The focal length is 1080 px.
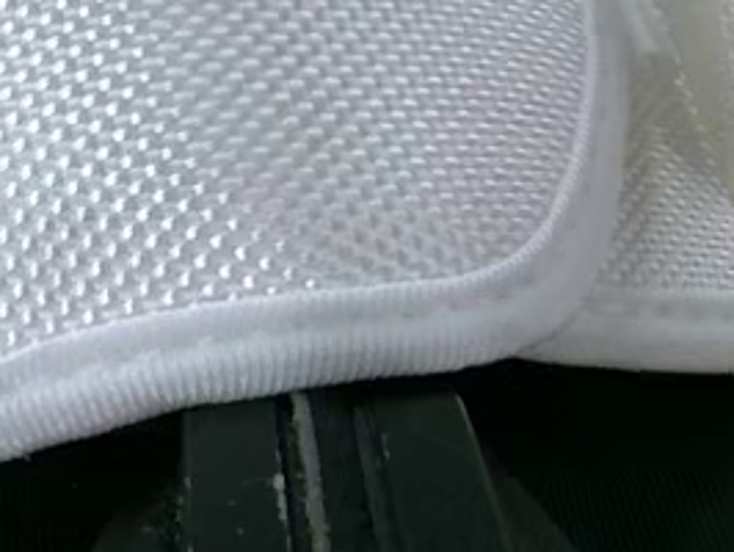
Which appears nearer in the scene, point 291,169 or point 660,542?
point 291,169

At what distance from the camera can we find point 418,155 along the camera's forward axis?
0.085 metres

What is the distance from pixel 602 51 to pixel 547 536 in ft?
0.163

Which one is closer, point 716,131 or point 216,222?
point 216,222

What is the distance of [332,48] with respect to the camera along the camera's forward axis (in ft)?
0.284

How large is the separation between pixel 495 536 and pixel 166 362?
0.024m

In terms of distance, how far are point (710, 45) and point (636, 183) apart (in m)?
0.021

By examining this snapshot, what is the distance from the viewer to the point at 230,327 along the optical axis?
0.072m

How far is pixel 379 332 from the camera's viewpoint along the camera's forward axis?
75 mm

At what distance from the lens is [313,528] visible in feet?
0.211

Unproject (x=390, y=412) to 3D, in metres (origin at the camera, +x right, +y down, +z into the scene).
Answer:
(0.001, 0.009, 0.072)

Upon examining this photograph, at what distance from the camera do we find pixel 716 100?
113 millimetres

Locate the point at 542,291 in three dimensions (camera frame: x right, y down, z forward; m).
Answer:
(0.013, 0.001, 0.084)

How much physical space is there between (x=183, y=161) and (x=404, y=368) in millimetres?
22

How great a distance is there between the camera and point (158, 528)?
6.8 centimetres

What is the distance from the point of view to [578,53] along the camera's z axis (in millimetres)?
99

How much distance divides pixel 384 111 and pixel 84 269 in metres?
0.027

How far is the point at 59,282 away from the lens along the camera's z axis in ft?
0.239

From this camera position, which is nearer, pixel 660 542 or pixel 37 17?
pixel 37 17

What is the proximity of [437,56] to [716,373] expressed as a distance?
0.046 m

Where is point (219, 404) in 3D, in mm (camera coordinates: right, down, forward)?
(-10, 9, 72)
